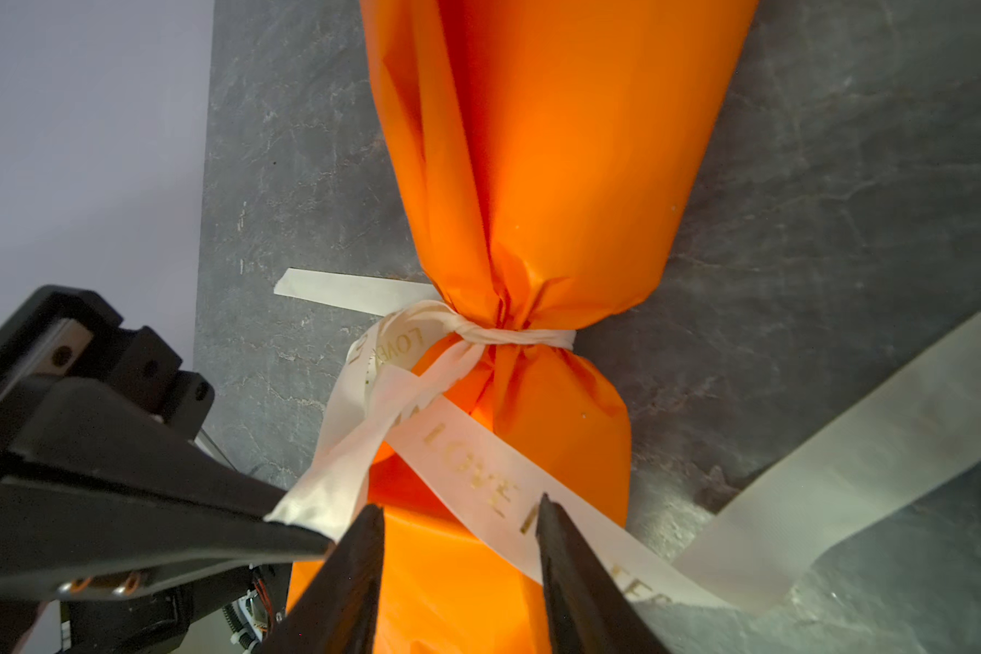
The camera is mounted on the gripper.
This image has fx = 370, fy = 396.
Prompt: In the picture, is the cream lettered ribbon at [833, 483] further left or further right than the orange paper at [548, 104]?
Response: Right.

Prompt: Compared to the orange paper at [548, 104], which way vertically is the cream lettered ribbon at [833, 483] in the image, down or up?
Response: Down.

